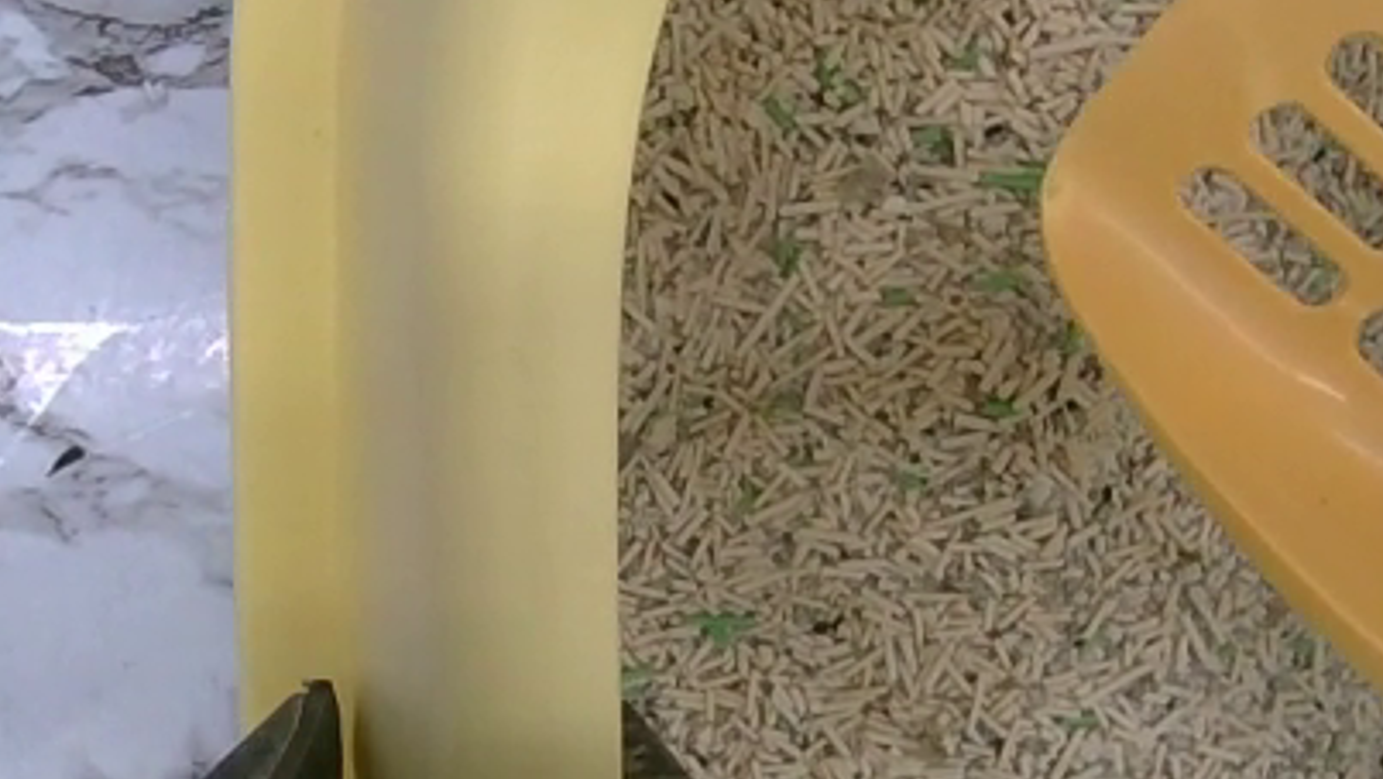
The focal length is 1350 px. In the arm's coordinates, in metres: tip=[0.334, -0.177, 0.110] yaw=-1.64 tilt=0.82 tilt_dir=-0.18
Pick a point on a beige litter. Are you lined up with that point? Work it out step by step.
Beige litter: at (945, 633)
Where the gripper would land, going straight down: (459, 724)
Error right in the picture ≈ 0.091 m
Error up in the picture ≈ -0.001 m
Picture right, in the arm's axes = (cos(yaw), sin(yaw)) = (cos(-1.64), sin(-1.64)) = (-0.069, -0.998)
Picture up, in the arm's axes = (-sin(yaw), cos(yaw)) = (0.998, -0.069)
Move = error right · picture right + error up · picture up = 0.091 · (-0.069, -0.998) + (-0.001) · (0.998, -0.069) = (-0.007, -0.091) m
New position = tip + move = (0.334, -0.177) + (-0.007, -0.091) = (0.327, -0.268) m
Distance to move = √((-0.007)² + (-0.091)²) = 0.091 m
Lined up (within 0.02 m)? 0.091 ≥ 0.02, so no
